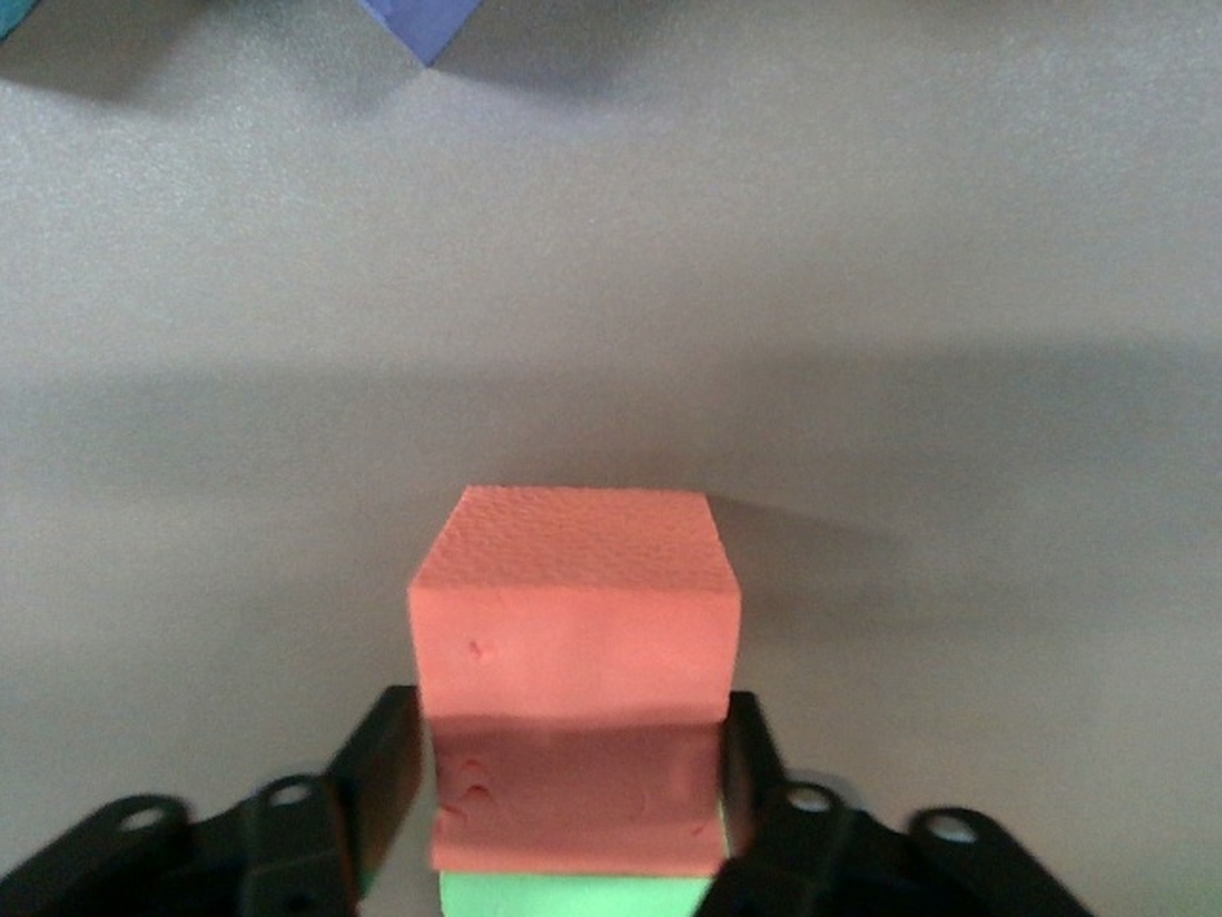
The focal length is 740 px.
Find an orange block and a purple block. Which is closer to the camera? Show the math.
Orange block: pixel (575, 612), depth ≈ 12.6 cm
Purple block: pixel (417, 33), depth ≈ 14.8 cm
Depths: 12.6 < 14.8
Answer: orange block
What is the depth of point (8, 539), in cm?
18.7
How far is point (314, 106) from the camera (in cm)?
16.0
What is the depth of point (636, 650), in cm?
12.9
